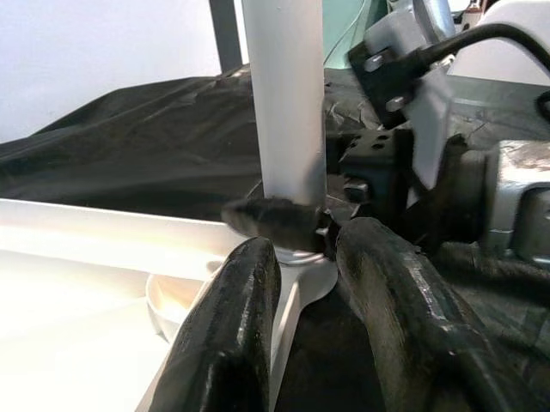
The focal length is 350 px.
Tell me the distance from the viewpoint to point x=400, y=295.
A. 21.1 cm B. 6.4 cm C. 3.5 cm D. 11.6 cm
B
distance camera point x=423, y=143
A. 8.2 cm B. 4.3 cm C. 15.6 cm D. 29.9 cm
C
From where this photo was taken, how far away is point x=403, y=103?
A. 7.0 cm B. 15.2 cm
B
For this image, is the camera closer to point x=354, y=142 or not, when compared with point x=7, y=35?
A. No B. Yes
B
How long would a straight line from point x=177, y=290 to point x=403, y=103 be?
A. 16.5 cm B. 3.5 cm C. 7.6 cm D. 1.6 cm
A
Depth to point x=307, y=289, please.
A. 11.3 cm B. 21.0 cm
B
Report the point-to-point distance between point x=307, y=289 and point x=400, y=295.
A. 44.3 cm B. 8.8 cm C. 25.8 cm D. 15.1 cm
D
